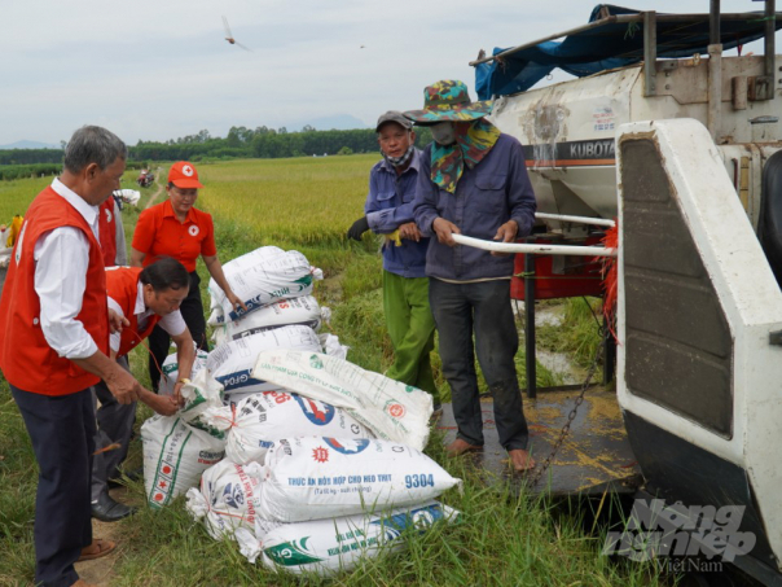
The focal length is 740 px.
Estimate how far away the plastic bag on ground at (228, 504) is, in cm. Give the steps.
Edges: (223, 459), (222, 539)
Physical size ≈ 33.1 cm
Apparent size = √((223 − 222)² + (539 − 459)²) = 80 px
Depth = focal length × physical size ÷ apparent size = 740 × 33.1 ÷ 80 = 306.2 cm
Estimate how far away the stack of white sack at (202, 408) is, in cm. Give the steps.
Edges: (205, 368), (205, 431)
Physical size ≈ 27.9 cm
Apparent size = 431 − 368 = 63 px
Depth = focal length × physical size ÷ apparent size = 740 × 27.9 ÷ 63 = 327.7 cm
